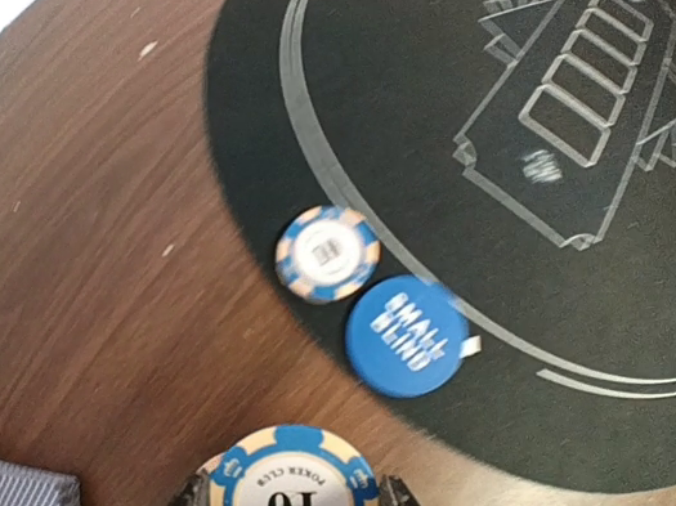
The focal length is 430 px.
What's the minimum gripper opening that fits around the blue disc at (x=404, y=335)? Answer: 50 mm wide.
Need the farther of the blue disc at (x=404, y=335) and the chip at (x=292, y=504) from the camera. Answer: The blue disc is the more distant one.
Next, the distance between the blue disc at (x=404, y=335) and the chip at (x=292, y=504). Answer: About 98 mm apart.
